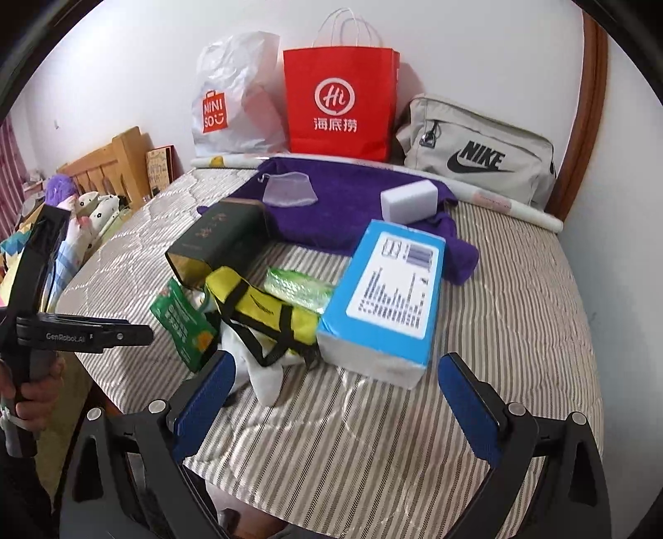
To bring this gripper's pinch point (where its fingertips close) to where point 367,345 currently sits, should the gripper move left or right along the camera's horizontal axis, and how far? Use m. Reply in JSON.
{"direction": "right", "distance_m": 0.021}

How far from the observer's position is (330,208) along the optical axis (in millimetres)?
395

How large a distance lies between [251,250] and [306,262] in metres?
0.07

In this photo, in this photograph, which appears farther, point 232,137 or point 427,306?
point 232,137

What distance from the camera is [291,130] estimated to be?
1.682 ft

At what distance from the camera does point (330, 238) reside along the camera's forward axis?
317 mm

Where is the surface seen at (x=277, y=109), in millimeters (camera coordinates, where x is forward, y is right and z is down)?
(517, -149, -429)

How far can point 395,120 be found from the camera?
0.48 meters

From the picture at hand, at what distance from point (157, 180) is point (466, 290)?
3.574 ft

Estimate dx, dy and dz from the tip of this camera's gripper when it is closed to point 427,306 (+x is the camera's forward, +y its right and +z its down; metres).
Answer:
(0.074, 0.074, -0.017)

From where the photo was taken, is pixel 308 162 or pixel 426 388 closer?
pixel 426 388

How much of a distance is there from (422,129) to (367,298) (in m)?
0.43

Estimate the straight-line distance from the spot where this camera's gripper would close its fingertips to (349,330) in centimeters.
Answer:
6.0

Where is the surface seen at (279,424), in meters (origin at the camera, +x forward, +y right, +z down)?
(0.192, -0.049, 0.123)

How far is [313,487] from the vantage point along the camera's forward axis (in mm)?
156

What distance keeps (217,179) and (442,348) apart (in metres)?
0.55

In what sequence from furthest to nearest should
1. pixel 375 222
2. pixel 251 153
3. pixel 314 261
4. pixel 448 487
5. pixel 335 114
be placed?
pixel 251 153, pixel 335 114, pixel 314 261, pixel 375 222, pixel 448 487

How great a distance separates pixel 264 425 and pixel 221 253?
0.576 ft

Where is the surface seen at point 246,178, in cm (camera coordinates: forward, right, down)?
(49.4, -19.5, -22.3)

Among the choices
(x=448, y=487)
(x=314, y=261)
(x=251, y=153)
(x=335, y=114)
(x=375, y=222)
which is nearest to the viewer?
(x=448, y=487)

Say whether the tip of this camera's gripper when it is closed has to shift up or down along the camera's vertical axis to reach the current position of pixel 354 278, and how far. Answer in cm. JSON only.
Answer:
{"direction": "up", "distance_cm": 4.0}

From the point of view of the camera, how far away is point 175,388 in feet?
0.67

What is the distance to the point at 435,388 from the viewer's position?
0.21 metres

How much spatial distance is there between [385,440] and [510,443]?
162mm

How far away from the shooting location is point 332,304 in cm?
20.5

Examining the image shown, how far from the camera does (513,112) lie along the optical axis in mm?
404
